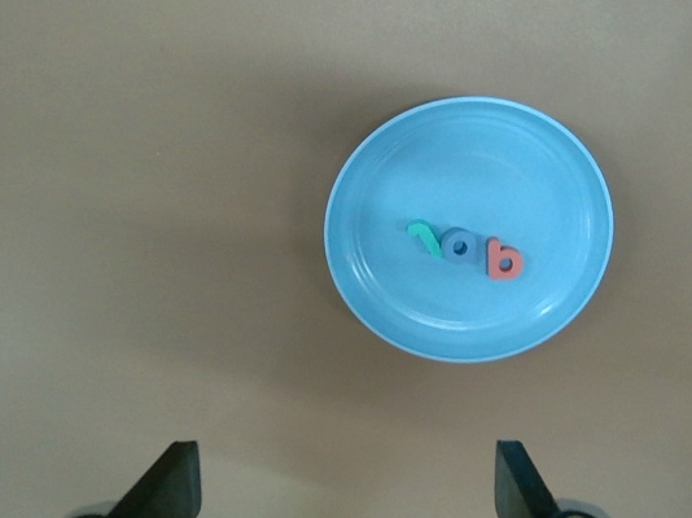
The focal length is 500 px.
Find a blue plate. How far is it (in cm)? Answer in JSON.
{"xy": [487, 166], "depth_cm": 34.6}
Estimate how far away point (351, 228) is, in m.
0.362
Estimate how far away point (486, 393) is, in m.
0.428
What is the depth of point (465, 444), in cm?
45.2
